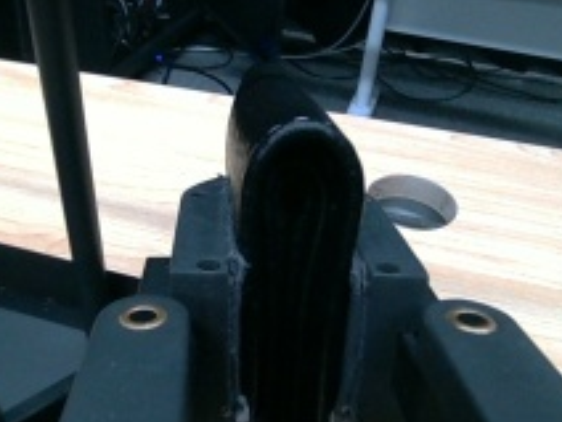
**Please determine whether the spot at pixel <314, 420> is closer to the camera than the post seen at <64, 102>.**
Yes

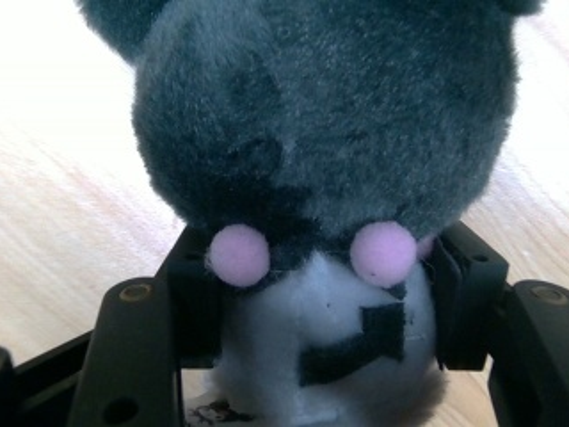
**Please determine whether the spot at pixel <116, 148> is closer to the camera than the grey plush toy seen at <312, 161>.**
No

